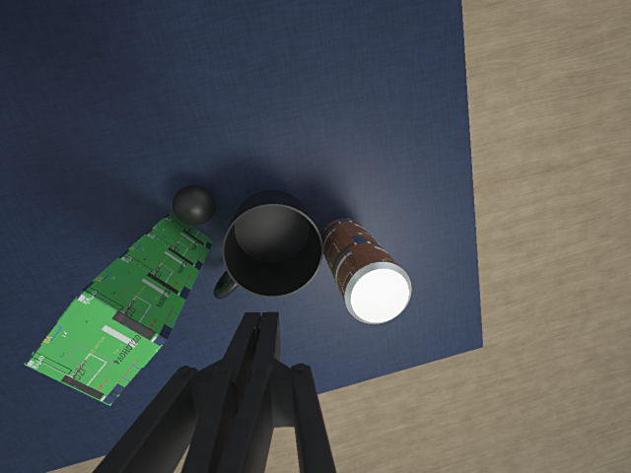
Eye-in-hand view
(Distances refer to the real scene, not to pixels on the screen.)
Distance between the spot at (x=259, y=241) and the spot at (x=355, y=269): 14.5 centimeters
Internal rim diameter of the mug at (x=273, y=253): 8.4 centimeters
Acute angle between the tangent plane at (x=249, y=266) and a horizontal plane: 88 deg
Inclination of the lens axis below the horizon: 70 deg
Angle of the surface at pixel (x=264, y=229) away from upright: 90 deg
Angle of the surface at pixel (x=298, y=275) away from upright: 1 deg
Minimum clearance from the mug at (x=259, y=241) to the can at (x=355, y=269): 1.0 centimeters
